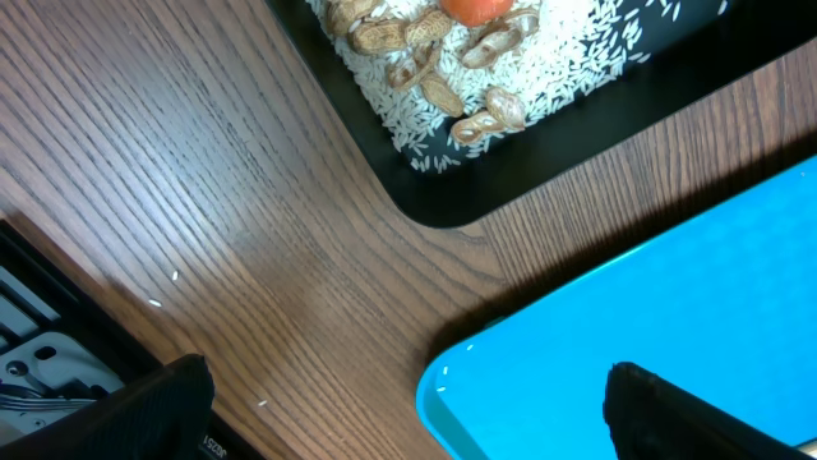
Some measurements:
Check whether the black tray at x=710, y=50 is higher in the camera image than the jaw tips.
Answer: yes
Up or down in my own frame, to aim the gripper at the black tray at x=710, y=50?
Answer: up
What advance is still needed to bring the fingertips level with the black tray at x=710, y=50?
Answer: roughly 11.7 cm
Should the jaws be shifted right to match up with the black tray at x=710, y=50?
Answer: yes
